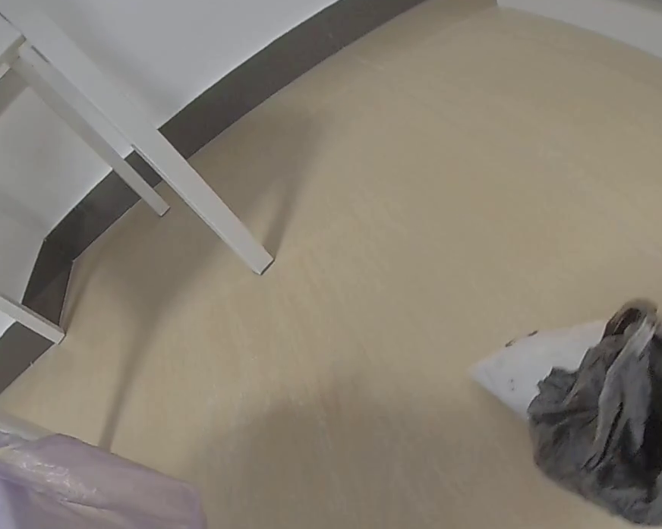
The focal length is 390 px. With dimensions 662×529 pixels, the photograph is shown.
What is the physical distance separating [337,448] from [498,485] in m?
0.129

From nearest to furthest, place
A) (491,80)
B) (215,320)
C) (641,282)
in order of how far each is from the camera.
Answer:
(641,282) < (215,320) < (491,80)

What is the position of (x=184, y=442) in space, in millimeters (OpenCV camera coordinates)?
(-155, 185, 368)

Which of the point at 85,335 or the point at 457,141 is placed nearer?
the point at 457,141

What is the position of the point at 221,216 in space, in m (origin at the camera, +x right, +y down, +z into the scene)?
(-0.117, -0.054, 0.422)

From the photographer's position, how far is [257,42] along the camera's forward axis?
78.1 cm

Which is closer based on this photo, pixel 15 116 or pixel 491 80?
pixel 491 80

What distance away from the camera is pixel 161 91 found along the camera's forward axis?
0.765 m

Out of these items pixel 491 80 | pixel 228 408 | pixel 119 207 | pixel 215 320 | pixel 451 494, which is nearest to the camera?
pixel 451 494

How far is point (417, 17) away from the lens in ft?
2.584

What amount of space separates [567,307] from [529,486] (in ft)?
0.465

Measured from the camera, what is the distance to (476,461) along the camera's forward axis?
0.810 ft

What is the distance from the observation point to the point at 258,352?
0.403 m

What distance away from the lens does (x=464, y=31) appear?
2.159ft

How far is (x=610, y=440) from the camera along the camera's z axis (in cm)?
9.9

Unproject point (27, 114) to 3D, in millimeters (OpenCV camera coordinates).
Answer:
(-604, -341, 669)

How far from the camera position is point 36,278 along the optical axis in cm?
72.4

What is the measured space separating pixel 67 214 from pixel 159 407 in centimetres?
64.0

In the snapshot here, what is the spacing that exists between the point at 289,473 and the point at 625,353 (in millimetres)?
272

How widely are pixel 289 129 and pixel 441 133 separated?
29.9cm

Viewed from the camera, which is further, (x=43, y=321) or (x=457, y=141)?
(x=43, y=321)

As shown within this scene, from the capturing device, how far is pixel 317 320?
39.5 centimetres

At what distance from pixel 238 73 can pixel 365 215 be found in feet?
1.747
